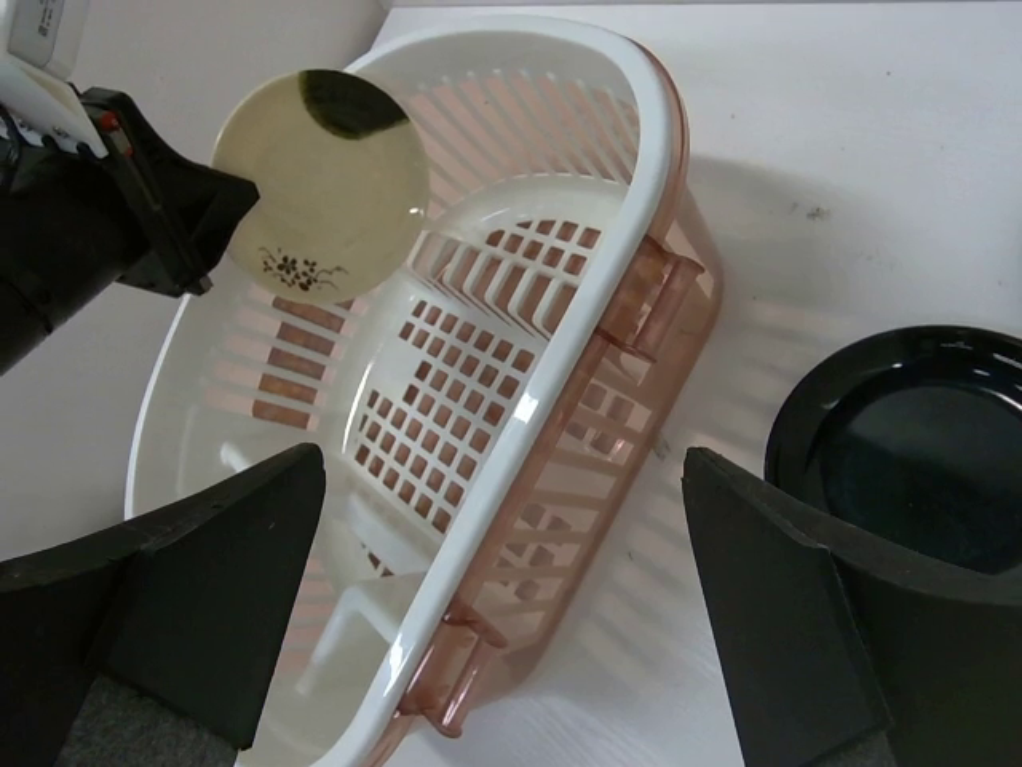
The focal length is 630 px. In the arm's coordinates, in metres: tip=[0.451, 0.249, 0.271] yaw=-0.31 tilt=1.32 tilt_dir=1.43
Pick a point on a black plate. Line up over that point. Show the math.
Black plate: pixel (896, 438)
Where the gripper would land: (768, 561)
Error right in the picture ≈ 0.073 m
Error up in the picture ≈ 0.054 m
Picture right, in the arm's axes = (cos(yaw), sin(yaw)) = (cos(-0.31), sin(-0.31)) = (0.952, -0.305)
Picture up, in the arm's axes = (-sin(yaw), cos(yaw)) = (0.305, 0.952)
Move = error right × picture right + error up × picture up = 0.073 × (0.952, -0.305) + 0.054 × (0.305, 0.952) = (0.086, 0.029) m
Target = tip + move = (0.451, 0.249) + (0.086, 0.029) = (0.537, 0.278) m
Distance to move = √(0.086² + 0.029²) = 0.091 m
Lined up already (within 0.02 m)? 0.091 ≥ 0.02, so no
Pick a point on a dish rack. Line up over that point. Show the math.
Dish rack: pixel (484, 400)
Where the gripper would land: (768, 561)
Error right in the picture ≈ -0.181 m
Error up in the picture ≈ 0.124 m
Picture right, in the arm's axes = (cos(yaw), sin(yaw)) = (cos(-0.31), sin(-0.31)) = (0.952, -0.305)
Picture up, in the arm's axes = (-sin(yaw), cos(yaw)) = (0.305, 0.952)
Move = error right × picture right + error up × picture up = -0.181 × (0.952, -0.305) + 0.124 × (0.305, 0.952) = (-0.134, 0.173) m
Target = tip + move = (0.451, 0.249) + (-0.134, 0.173) = (0.317, 0.422) m
Distance to move = √((-0.134)² + 0.173²) = 0.219 m
Lined up already (within 0.02 m)? 0.219 ≥ 0.02, so no
